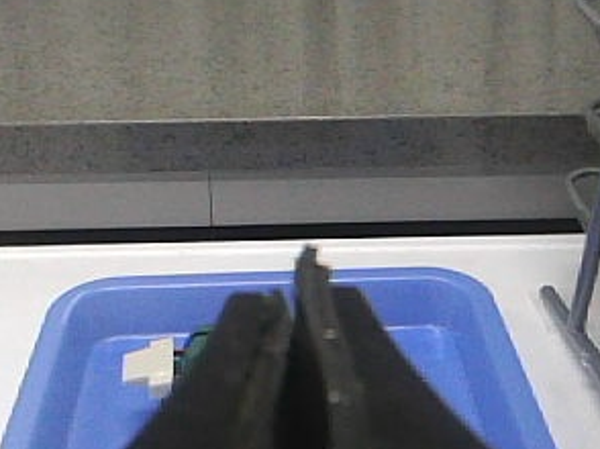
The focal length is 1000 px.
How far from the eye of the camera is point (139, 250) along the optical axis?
2.371 ft

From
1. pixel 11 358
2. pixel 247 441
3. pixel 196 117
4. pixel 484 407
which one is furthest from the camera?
pixel 196 117

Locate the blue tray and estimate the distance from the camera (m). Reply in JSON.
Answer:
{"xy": [96, 384], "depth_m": 0.580}

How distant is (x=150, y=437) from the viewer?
0.087 m

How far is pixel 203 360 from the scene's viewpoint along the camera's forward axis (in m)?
0.104

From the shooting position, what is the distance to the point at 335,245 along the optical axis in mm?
729

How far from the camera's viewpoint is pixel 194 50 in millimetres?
831

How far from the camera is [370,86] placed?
0.748 metres

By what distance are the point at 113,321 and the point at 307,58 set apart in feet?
0.974

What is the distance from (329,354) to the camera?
101mm

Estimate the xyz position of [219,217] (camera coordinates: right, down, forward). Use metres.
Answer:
(-0.059, -0.005, 0.736)

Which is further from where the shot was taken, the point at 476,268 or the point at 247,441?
the point at 476,268

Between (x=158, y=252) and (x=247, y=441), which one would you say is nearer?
(x=247, y=441)

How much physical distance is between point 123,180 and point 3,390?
0.186 metres

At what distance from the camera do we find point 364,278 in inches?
24.74

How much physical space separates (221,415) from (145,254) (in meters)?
0.634

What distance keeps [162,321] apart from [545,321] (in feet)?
0.786

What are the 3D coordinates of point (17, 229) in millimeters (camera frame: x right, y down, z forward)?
(-206, 3, 733)
